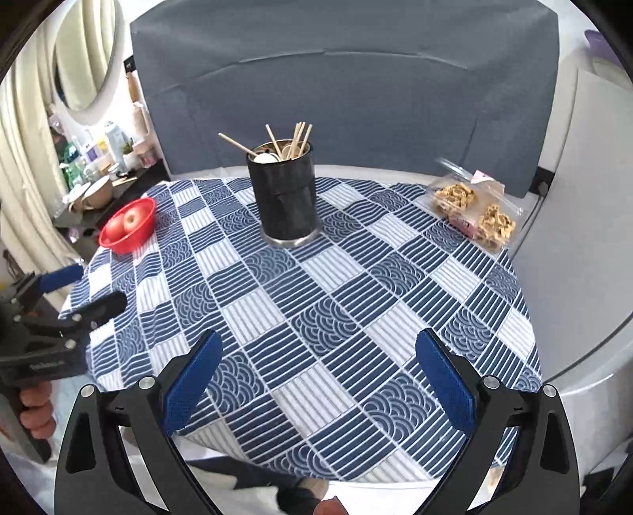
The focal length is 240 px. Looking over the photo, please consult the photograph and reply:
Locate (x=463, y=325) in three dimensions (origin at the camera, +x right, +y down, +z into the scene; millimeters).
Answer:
(219, 91, 304)

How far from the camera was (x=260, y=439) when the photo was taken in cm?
22.4

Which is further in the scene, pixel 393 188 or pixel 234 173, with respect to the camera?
pixel 234 173

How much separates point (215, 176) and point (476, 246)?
74.8cm

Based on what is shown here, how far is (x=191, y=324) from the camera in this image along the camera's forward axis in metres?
0.334

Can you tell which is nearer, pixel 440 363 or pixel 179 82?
pixel 440 363

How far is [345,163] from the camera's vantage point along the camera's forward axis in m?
0.602

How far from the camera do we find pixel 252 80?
459 millimetres

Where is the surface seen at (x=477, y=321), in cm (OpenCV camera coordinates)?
(24.6, 8.9, 30.5)

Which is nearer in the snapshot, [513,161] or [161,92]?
[513,161]

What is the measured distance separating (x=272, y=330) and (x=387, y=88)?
53.9 cm

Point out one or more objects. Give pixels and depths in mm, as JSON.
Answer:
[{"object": "red bowl", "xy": [129, 226], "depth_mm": 428}, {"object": "black utensil cup", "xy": [285, 194], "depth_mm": 355}, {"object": "white spoon", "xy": [264, 158], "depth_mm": 343}, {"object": "grey backdrop", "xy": [336, 79], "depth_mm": 434}]

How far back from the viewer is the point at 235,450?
0.698ft

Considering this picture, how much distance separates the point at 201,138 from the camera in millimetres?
604

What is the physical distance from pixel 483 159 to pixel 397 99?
0.274m

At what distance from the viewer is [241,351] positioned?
304 millimetres

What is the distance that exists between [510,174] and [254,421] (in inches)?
30.87

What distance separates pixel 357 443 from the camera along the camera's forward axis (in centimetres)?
21.8
